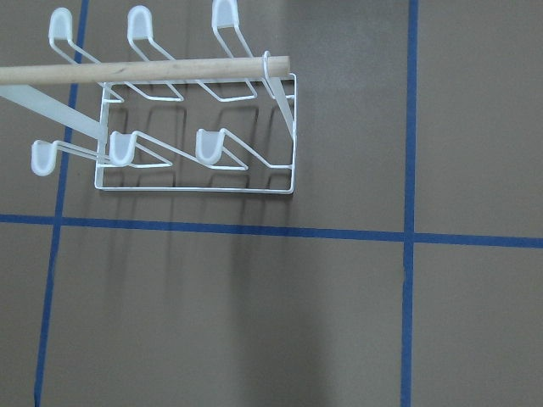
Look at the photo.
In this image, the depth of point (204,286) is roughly 42.8 centimeters.
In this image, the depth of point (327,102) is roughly 43.0 centimeters.
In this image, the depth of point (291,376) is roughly 40.3 centimeters.
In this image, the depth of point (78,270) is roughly 45.3 centimeters.
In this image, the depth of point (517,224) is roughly 38.7 centimeters.
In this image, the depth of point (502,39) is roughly 41.0 centimeters.
